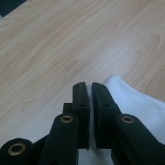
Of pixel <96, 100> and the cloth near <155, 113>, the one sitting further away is the cloth near <155, 113>.
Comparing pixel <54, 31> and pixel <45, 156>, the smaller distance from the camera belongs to pixel <45, 156>.
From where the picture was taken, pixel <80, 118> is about 7.7 cm away.
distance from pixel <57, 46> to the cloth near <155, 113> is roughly 17.5 cm
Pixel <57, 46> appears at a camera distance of 25.1 cm.
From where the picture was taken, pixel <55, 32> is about 26.5 cm away.
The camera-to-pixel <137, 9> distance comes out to 26.4 cm.
